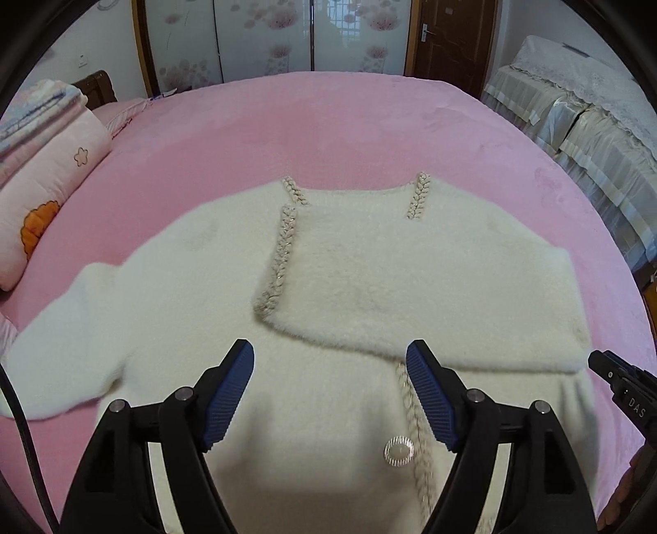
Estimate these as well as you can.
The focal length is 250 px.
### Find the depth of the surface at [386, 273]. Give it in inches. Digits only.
9.2

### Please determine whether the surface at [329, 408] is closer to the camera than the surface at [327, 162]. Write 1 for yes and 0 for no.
1

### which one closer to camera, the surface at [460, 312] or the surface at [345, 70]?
surface at [460, 312]

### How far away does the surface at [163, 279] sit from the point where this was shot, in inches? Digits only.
9.0

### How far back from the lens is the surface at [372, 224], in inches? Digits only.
10.5

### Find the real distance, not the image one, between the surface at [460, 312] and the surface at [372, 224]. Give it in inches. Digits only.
5.1

